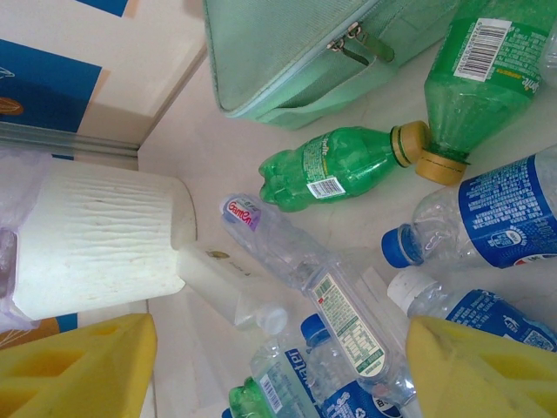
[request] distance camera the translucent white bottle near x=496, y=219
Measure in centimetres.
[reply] Depth: 18.1 centimetres.
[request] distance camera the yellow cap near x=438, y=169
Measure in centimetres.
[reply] Depth: 22.0 centimetres.
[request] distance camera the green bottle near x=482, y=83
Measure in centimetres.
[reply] Depth: 18.8 centimetres.
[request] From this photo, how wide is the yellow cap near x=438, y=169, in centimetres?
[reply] 1.7 centimetres or so.
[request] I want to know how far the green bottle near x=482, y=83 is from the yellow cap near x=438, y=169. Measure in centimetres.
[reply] 5.6 centimetres
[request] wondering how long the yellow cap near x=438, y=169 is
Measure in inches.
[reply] Best guess, 1.1 inches.
